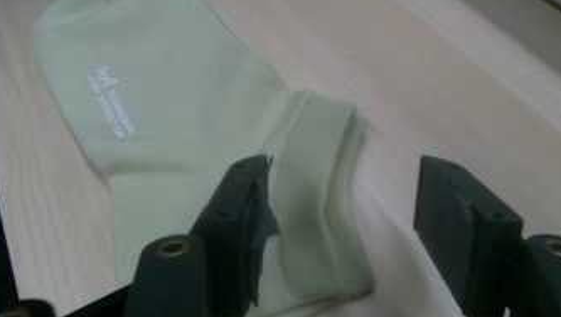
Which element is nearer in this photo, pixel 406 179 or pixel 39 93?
pixel 406 179

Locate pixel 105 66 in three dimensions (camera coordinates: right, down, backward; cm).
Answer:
(-8.0, -4.2, -17.4)

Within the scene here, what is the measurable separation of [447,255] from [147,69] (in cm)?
14.7

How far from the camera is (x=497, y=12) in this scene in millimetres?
165

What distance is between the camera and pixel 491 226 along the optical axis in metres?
0.065

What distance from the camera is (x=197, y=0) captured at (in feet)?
0.626

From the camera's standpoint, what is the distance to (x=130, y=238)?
13.1cm

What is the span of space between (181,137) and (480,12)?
0.487 ft

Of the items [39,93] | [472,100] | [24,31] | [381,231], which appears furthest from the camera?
[24,31]

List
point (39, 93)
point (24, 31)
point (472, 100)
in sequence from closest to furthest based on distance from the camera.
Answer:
point (472, 100) < point (39, 93) < point (24, 31)

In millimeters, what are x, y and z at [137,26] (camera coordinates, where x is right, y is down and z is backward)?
(-70, -65, -186)

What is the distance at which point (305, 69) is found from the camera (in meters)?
0.160

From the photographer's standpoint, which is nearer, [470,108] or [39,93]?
[470,108]

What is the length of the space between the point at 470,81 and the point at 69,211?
164 millimetres

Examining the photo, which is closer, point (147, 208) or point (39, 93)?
point (147, 208)

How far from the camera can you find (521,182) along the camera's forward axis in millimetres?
123

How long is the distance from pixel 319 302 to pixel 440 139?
0.247ft

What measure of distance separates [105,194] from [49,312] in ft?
0.299

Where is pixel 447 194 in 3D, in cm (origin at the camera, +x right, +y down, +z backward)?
(3.7, 0.8, -7.9)

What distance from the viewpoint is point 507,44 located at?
0.155 metres

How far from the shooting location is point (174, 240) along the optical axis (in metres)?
0.068

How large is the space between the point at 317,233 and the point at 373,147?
40mm

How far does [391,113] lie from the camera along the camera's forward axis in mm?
144
